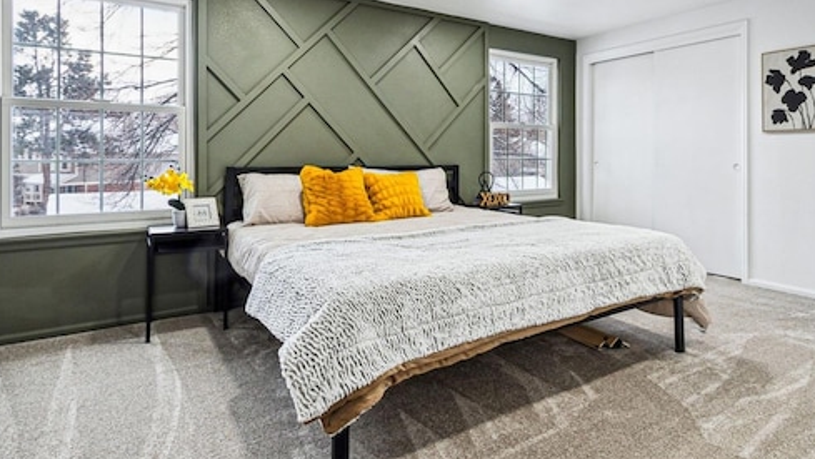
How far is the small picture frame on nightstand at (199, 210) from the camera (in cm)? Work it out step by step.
Edge pixels: (184, 212), (218, 213)
Real size ≈ 21.9 cm
Apparent size = √((218 − 184)² + (213 − 212)²) = 34 px
Focal length ≈ 510 px
Distance from the camera = focal length × real size ÷ apparent size = 510 × 21.9 ÷ 34 = 328.5 cm
